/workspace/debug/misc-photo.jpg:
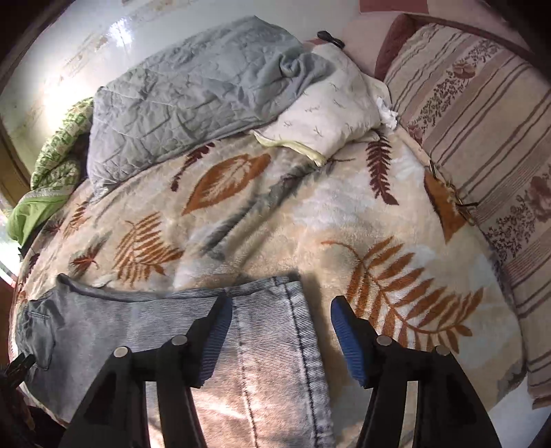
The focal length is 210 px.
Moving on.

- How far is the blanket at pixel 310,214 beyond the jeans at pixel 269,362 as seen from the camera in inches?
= 3.9
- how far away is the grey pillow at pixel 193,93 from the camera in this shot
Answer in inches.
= 12.4
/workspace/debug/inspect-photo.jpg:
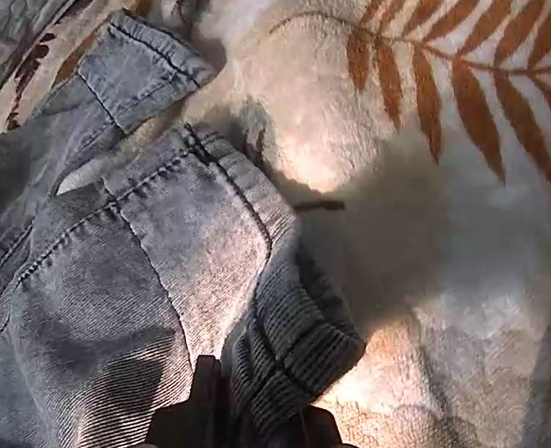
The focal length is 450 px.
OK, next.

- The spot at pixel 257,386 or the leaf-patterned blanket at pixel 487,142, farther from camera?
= leaf-patterned blanket at pixel 487,142
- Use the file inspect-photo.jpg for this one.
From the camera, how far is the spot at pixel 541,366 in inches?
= 4.6
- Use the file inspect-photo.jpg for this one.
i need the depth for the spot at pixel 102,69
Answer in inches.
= 13.0
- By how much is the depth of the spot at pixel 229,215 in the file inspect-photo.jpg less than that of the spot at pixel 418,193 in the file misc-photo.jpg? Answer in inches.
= 1.7
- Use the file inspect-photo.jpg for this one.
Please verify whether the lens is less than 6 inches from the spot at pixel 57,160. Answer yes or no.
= No
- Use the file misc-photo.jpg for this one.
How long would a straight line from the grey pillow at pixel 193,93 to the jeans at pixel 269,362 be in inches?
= 17.9
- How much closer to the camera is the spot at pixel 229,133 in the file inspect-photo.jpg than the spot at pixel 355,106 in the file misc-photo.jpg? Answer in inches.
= 3.2
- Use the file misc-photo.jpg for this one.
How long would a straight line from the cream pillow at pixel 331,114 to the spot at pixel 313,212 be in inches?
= 7.2
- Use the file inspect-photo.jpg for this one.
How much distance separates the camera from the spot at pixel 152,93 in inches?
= 9.7
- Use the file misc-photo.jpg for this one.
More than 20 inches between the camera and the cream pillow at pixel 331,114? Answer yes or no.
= No
